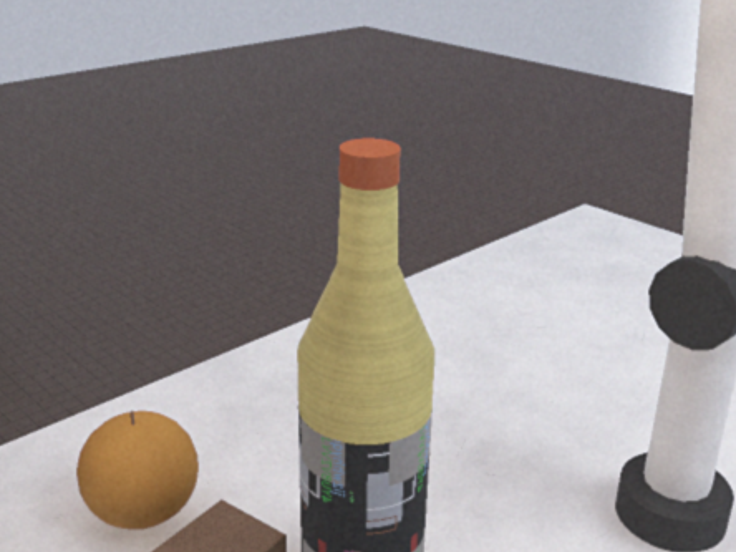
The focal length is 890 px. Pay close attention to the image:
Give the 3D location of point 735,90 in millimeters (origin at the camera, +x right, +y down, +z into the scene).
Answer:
(205, -104, 501)

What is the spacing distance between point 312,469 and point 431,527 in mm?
172

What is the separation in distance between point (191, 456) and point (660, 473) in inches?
12.69

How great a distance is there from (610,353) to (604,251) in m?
0.246

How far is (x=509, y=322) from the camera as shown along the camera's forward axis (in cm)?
90.9

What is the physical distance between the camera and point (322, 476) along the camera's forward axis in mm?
491

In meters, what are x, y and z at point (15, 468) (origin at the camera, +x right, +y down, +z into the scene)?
(-0.271, 0.148, 0.685)

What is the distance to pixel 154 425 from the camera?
2.007 feet

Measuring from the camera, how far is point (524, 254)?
1.060m

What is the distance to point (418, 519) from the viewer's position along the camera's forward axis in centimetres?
51.7

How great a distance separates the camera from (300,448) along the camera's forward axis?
0.506 meters

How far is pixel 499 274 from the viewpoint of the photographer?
3.314 feet

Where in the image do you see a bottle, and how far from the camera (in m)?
(365, 421), 0.466 m

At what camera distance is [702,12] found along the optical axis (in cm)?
50.5
